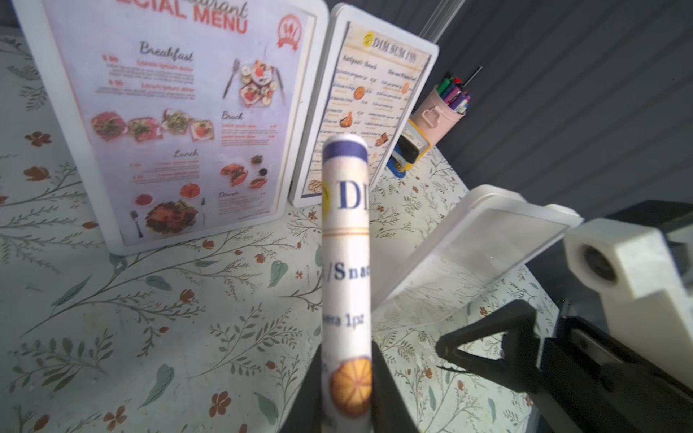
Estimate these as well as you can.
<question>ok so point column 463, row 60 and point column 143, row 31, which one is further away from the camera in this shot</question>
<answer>point column 463, row 60</answer>
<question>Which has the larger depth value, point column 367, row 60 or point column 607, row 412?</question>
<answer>point column 367, row 60</answer>
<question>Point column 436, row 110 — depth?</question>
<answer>54.2 centimeters</answer>
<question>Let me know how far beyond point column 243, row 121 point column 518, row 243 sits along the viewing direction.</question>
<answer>3.2 centimeters</answer>
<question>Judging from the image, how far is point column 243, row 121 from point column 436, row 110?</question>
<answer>47.0 centimeters</answer>
